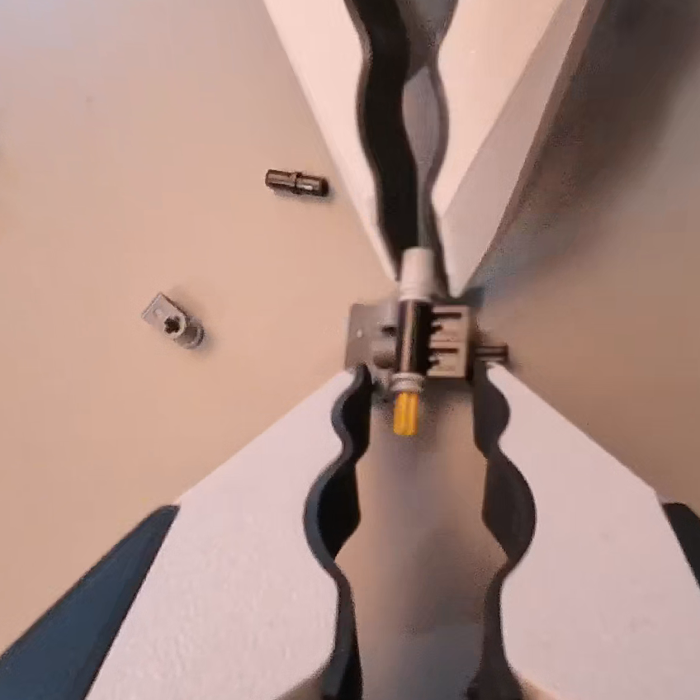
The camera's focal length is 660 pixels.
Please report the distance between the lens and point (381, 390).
15.6 cm.

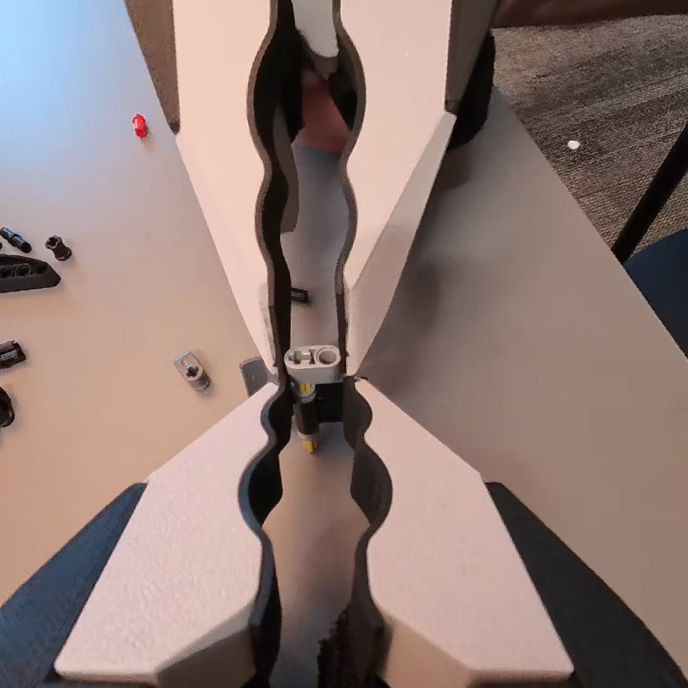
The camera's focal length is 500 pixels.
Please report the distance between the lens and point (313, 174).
23.5 cm.

